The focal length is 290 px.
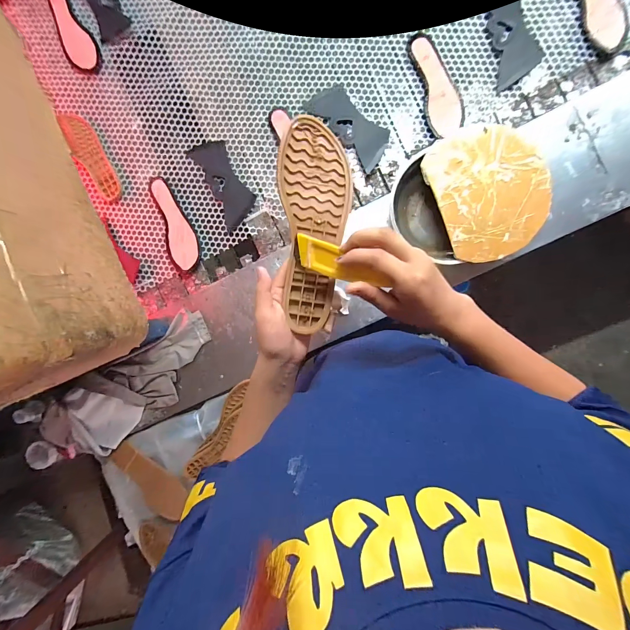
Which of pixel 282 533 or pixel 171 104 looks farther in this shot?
pixel 171 104

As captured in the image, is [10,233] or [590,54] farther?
[590,54]

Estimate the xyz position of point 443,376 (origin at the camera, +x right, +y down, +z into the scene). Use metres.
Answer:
(0.117, 0.056, 0.266)

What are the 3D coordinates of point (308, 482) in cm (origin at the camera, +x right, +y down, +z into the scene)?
(-0.5, 11.6, 20.2)

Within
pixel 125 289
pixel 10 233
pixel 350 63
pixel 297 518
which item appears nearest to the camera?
pixel 297 518

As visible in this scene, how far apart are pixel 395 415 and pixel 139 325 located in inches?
20.60

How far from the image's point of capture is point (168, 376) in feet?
2.230

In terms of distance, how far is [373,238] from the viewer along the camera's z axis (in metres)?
0.275

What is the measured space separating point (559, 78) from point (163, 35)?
0.880 metres

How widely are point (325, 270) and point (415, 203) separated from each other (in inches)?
15.46

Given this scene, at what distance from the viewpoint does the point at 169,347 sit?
68.1cm

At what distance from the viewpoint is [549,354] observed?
1.321 meters

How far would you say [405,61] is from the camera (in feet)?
2.072

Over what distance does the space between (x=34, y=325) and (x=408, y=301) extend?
1.554 feet

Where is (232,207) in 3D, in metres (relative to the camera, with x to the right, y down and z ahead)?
(-0.193, -0.253, 0.688)

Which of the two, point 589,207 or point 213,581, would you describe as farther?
point 589,207

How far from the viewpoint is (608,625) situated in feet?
0.425

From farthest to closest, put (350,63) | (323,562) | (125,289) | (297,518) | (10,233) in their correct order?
(350,63) → (125,289) → (10,233) → (297,518) → (323,562)

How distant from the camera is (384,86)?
63.9 cm

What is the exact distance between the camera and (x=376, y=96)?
643 millimetres

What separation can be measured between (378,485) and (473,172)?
0.571 meters

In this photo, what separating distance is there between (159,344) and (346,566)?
63.7cm

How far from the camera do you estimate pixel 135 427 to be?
0.693 m
